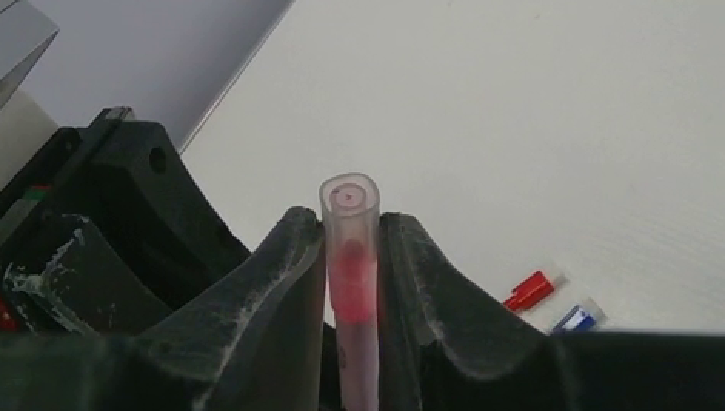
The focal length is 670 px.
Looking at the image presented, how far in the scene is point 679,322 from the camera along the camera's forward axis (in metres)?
0.386

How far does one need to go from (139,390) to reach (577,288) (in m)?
0.418

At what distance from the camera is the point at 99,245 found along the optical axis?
161 millimetres

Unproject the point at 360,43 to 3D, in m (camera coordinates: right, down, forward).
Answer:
(-0.001, -0.155, 0.625)

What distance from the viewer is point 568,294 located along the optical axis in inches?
16.71

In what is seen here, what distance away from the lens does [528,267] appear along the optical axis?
1.463ft

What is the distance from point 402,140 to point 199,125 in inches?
10.24

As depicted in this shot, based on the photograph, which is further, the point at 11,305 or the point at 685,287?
the point at 685,287

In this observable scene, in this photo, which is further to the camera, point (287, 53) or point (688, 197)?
point (287, 53)

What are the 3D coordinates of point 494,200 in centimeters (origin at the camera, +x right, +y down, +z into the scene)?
(9.6, -0.4, 48.1)

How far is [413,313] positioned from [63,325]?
0.320ft

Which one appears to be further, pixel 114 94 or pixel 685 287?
pixel 114 94

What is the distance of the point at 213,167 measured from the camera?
2.146ft

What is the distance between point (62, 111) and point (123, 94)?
0.065 meters

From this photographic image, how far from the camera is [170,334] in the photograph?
8.1 centimetres

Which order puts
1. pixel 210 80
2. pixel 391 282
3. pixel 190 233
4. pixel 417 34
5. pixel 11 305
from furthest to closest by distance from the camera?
pixel 210 80 > pixel 417 34 > pixel 190 233 > pixel 11 305 > pixel 391 282

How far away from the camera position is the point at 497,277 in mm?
453

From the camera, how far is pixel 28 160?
17.4 cm

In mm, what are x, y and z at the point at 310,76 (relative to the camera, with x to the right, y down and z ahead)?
(-51, -127, 642)

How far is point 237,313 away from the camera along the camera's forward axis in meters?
0.089

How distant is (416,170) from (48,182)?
37.4 cm

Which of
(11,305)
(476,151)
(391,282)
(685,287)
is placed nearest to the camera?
(391,282)

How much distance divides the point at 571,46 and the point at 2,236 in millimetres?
447
